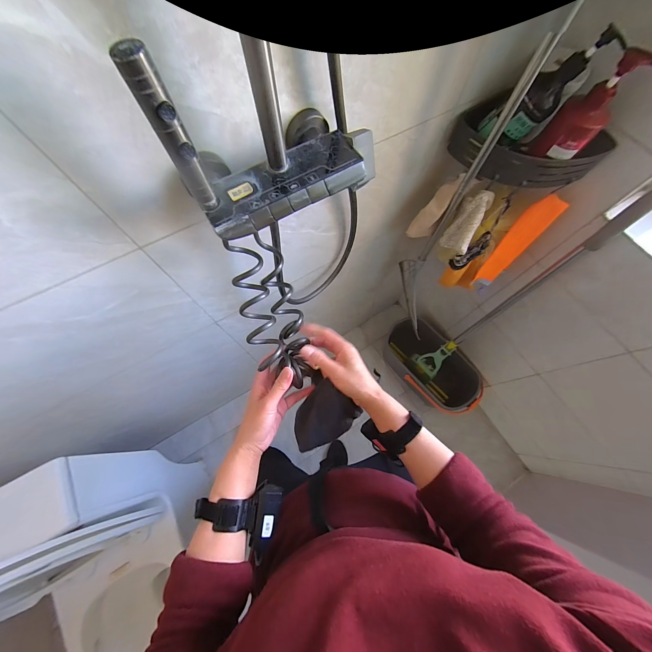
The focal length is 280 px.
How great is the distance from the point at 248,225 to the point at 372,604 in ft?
1.21

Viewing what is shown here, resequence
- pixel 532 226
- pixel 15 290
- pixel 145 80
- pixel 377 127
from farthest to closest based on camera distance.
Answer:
pixel 532 226 → pixel 377 127 → pixel 15 290 → pixel 145 80

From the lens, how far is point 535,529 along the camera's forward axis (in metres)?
0.29

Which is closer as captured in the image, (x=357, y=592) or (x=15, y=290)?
(x=357, y=592)

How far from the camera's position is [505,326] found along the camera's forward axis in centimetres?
91.3

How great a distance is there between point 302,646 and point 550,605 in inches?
6.56

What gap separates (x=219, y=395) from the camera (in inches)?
43.18

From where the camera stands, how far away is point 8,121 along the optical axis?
233 millimetres

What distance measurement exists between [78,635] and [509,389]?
1555 millimetres

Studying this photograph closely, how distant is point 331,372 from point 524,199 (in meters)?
0.57

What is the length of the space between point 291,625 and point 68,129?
456 mm

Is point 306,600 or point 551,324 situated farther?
point 551,324

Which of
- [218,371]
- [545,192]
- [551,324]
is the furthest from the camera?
[218,371]

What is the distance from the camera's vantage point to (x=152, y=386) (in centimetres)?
83.1

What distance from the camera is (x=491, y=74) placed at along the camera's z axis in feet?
1.57

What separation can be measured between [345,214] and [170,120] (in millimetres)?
400

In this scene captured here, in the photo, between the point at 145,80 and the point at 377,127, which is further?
the point at 377,127

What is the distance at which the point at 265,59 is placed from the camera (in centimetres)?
24.0

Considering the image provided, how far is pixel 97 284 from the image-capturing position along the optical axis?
41.0 centimetres

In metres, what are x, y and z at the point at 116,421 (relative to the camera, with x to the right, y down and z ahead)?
(-0.699, 0.319, 0.918)

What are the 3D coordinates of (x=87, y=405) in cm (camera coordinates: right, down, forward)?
(-64.0, 21.3, 73.7)

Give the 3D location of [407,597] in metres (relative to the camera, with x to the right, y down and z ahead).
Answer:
(0.059, 0.195, 0.198)

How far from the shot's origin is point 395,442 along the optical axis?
15.29 inches
